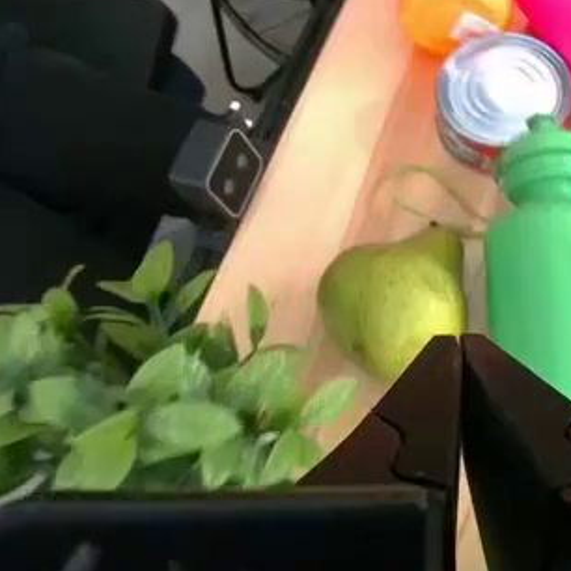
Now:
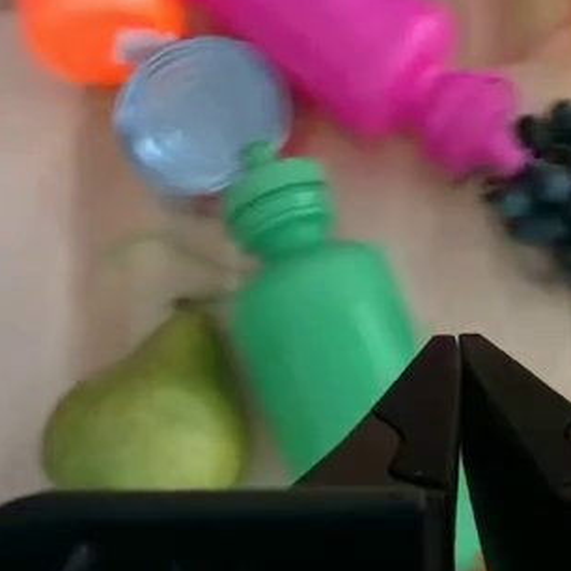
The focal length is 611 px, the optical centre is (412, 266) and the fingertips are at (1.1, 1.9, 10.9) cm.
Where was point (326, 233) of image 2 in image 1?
out of view
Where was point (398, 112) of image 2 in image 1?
out of view
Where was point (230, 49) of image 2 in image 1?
[539, 46]
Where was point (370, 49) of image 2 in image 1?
out of view
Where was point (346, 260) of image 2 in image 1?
out of view
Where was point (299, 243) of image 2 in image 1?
[559, 194]
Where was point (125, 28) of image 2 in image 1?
[469, 13]
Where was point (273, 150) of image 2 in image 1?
[556, 123]
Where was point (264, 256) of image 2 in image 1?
[522, 203]
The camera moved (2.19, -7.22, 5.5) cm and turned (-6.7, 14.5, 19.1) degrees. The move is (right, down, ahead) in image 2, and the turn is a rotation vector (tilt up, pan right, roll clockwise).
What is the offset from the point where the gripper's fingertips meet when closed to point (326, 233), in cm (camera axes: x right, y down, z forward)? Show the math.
In image 1: out of view, so can't triangulate
Depth by eye ~ 26.3 cm
Right of the camera = (x - centre x) * depth / focal length = (326 - 412) * 26.3 / 611 = -3.7 cm
Down from the camera = (y - centre y) * depth / focal length = (233 - 266) * 26.3 / 611 = -1.4 cm
From the fingertips = (right, down, depth) - fingertips = (-3.7, -1.4, 26.3) - (1.1, 1.9, 10.9) = (-4.8, -3.3, 15.4) cm
If I closed now, would that point be between the fingertips? no
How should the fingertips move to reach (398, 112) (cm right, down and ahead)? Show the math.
In image 1: out of view, so can't triangulate
Depth by eye ~ 28.7 cm
Right of the camera = (x - centre x) * depth / focal length = (398 - 412) * 28.7 / 611 = -0.7 cm
Down from the camera = (y - centre y) * depth / focal length = (112 - 266) * 28.7 / 611 = -7.2 cm
From the fingertips = (right, down, depth) - fingertips = (-0.7, -7.2, 28.7) - (1.1, 1.9, 10.9) = (-1.8, -9.1, 17.8) cm
If I closed now, would that point be between the fingertips? no
